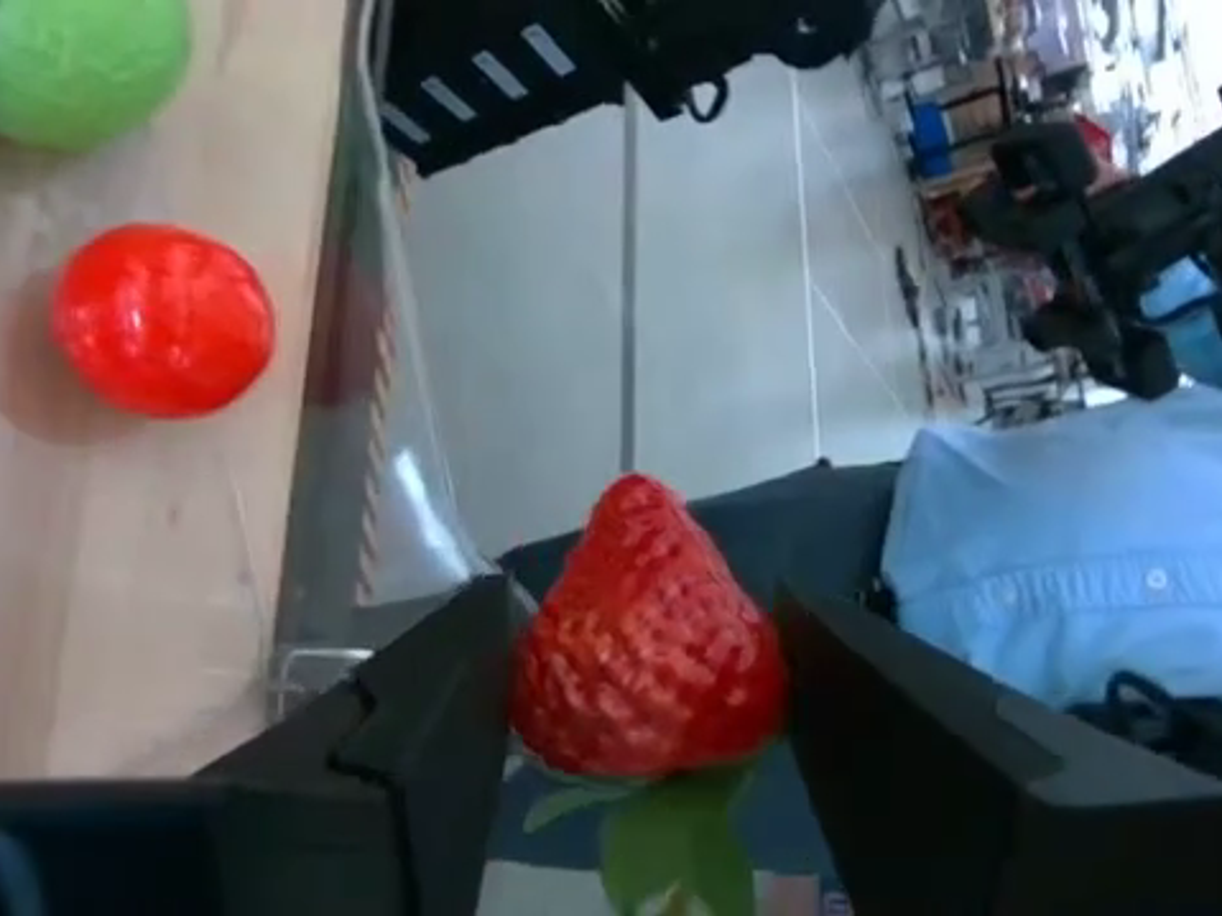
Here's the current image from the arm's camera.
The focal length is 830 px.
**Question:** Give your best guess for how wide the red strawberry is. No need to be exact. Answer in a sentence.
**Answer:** Width-wise, the red strawberry comes in at 31 millimeters.

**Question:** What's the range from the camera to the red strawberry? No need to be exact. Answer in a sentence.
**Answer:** The camera's distance to the red strawberry comes out to 91 millimeters.

